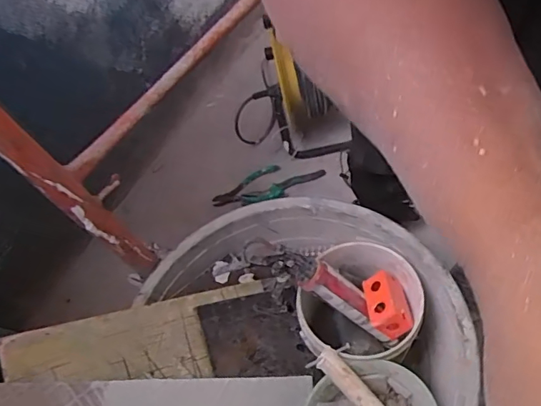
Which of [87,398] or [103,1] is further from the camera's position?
[103,1]

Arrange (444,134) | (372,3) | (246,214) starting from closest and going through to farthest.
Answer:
1. (444,134)
2. (372,3)
3. (246,214)

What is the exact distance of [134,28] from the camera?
1.072 metres

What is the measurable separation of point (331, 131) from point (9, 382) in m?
0.793

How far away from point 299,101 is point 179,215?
412 mm

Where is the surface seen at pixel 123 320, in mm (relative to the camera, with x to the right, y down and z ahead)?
(-225, 187, 825)

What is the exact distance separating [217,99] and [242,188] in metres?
0.291

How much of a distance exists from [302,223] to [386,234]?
0.200 metres

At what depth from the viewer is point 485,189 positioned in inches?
6.43

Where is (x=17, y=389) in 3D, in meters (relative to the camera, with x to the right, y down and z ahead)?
(-0.333, 0.252, 0.716)

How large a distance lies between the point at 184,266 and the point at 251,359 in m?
0.204

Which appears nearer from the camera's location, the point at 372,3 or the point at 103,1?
the point at 372,3

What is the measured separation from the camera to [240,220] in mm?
938

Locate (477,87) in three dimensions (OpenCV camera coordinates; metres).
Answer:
(0.078, -0.043, 0.185)

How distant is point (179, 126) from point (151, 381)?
0.668m

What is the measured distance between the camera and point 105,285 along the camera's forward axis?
49.79 inches

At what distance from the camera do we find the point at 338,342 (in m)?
0.938

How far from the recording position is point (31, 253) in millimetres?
1074

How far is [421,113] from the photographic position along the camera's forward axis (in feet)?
0.619

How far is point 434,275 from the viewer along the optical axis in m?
0.831

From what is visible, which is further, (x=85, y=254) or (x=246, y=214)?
(x=85, y=254)

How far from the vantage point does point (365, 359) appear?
758 mm

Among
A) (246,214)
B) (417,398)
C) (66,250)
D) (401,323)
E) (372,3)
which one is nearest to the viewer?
(372,3)
